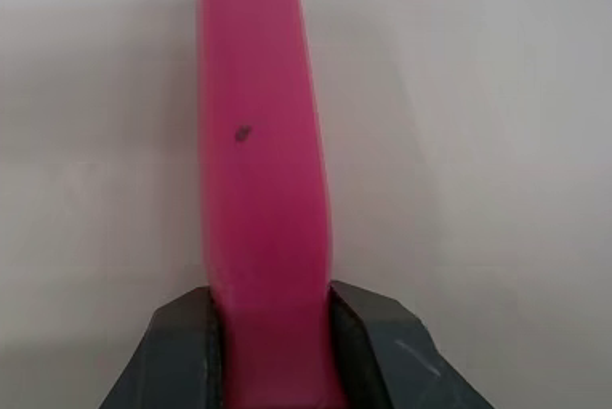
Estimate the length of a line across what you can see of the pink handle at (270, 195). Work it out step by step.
True size ≈ 1.8 cm
Endpoints: (202, 202), (325, 191)
Apparent size = √((325 - 202)² + (202 - 191)²) = 123 px
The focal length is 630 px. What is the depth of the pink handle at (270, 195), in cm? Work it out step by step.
Distance = focal length × true size / apparent size = 630 × 1.8 / 123 = 9.2 cm
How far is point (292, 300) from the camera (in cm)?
8.5
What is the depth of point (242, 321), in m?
0.084
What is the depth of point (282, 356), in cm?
8.2
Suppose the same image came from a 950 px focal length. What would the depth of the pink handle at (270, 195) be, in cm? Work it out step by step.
Distance = focal length × true size / apparent size = 950 × 1.8 / 123 = 13.9 cm
